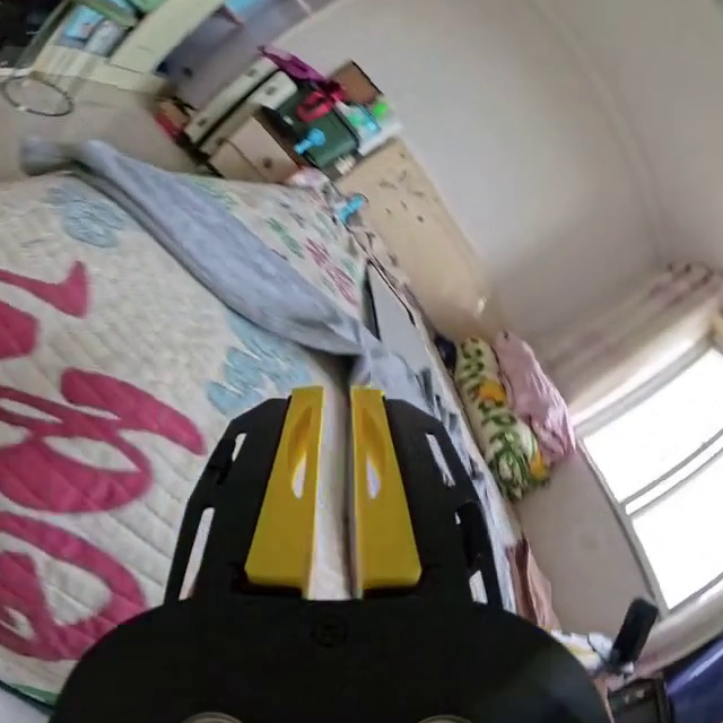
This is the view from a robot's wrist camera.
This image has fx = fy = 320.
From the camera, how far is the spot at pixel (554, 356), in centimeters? 253.9
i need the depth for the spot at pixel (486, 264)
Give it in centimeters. 252.0
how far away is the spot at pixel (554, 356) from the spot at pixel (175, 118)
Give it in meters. 3.520
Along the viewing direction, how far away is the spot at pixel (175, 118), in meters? 1.606
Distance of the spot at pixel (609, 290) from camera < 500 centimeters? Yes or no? yes
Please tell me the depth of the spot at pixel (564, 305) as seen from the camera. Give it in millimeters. 2675
